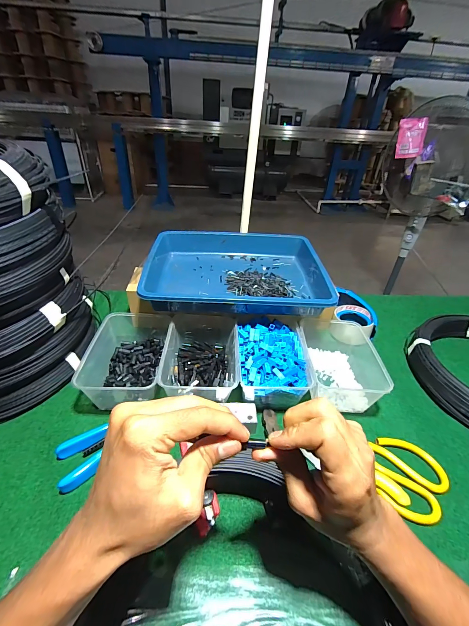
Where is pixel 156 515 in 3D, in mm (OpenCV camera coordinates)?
(-46, 119, 170)

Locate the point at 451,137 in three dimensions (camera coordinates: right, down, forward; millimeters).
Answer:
(810, -657, 1081)

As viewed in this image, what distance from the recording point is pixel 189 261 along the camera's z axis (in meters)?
0.661

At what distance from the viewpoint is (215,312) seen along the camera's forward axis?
54.7 cm

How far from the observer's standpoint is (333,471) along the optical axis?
192 millimetres

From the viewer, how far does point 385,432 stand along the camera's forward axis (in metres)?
0.444

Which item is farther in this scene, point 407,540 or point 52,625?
point 407,540

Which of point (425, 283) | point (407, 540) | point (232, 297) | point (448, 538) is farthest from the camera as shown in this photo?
point (425, 283)

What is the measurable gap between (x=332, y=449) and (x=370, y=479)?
0.038 metres

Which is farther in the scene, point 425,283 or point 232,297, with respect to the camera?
point 425,283

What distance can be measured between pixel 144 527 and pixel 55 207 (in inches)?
16.74

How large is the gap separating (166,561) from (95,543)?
0.606ft

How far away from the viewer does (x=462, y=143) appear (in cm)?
106.3

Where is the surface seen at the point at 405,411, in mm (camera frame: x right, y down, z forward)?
(281, 162, 475)

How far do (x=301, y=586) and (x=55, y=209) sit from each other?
559 mm

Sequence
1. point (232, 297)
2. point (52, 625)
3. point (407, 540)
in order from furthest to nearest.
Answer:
point (232, 297) > point (407, 540) > point (52, 625)

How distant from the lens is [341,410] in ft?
1.544

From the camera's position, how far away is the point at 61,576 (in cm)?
16.9

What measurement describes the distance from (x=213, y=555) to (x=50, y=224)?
45.5 centimetres

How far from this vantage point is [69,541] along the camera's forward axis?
18.0 cm

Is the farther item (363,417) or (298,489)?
(363,417)

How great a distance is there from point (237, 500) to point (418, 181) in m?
0.739

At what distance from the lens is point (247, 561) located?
309 mm
